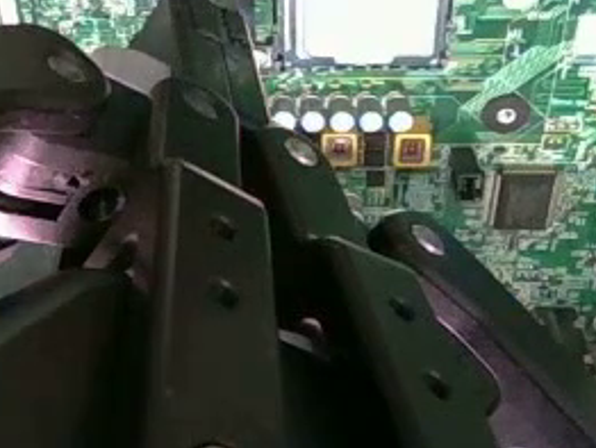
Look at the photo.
| the surface at (x=205, y=133) range from camera | 11.6 cm |
| the surface at (x=133, y=178) distance from viewpoint | 10.8 cm |
| nearer of the surface at (x=287, y=233) and the surface at (x=55, y=380) | The surface at (x=55, y=380) |
| viewer distance to the surface at (x=431, y=380) | 9.3 cm |
| d(the surface at (x=94, y=358), the surface at (x=431, y=380)) | 3.3 cm |
| measured depth of the surface at (x=94, y=358) | 7.9 cm |
